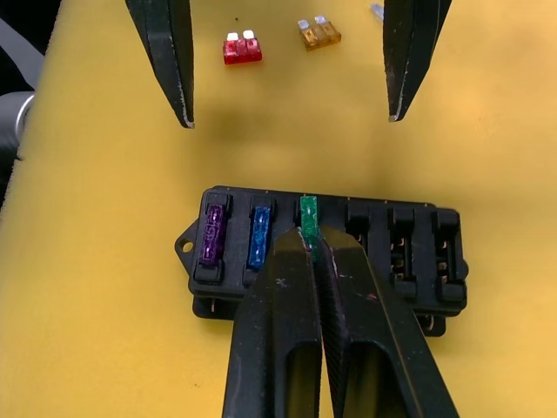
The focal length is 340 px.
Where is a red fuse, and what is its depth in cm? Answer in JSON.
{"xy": [244, 50], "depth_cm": 16.8}
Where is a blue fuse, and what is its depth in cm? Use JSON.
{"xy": [262, 213], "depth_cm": 11.9}
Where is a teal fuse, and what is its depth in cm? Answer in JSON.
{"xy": [308, 202], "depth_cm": 10.7}
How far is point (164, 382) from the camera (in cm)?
12.3
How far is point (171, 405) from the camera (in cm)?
12.0
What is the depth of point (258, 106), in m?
0.162
